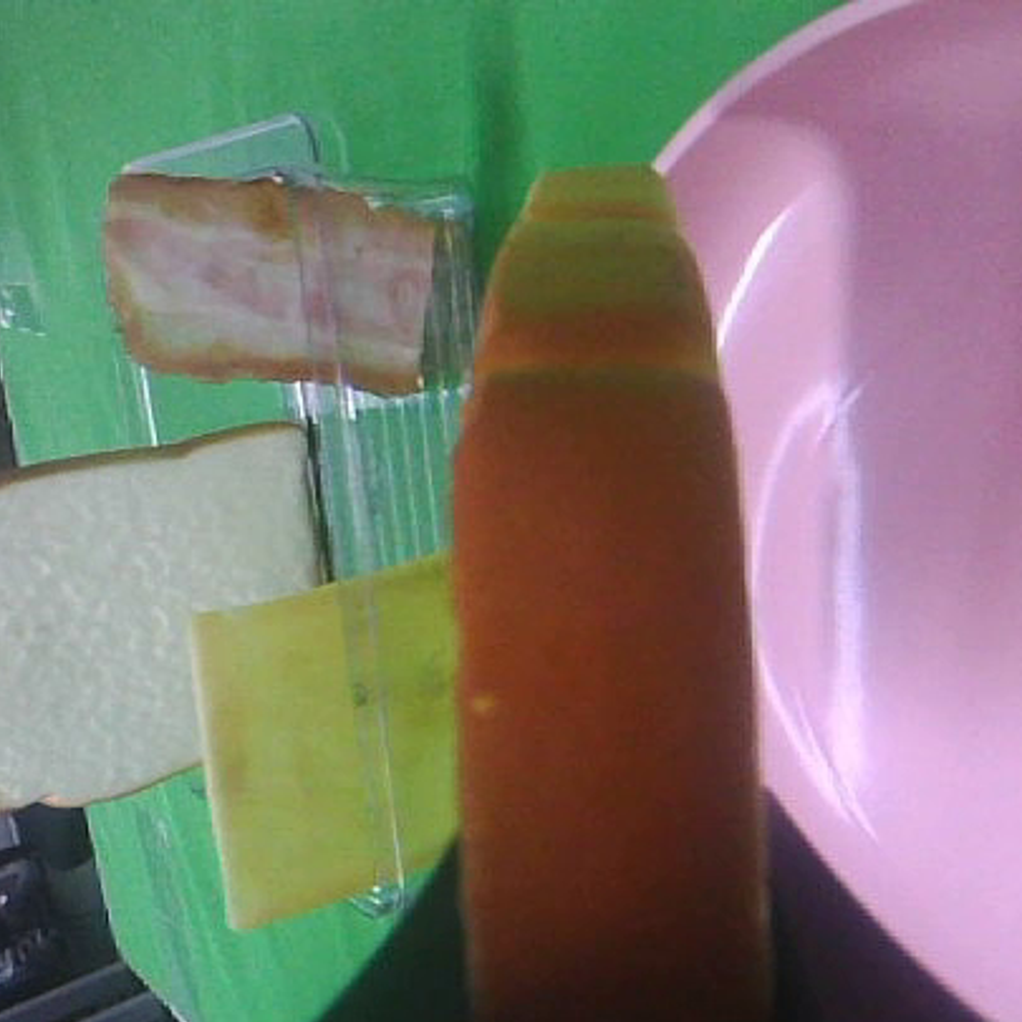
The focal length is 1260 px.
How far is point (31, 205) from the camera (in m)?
0.551
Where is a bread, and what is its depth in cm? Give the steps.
Pixel: (21, 606)
Opposite edges: (60, 463), (120, 793)
Size in pixels = √((120 − 60)² + (793 − 463)²) = 335 px
True size ≈ 9.8 cm
Depth = focal length × true size / size in pixels = 1260 × 9.8 / 335 = 36.9 cm
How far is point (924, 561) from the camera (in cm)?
21.6
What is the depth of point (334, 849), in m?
0.299
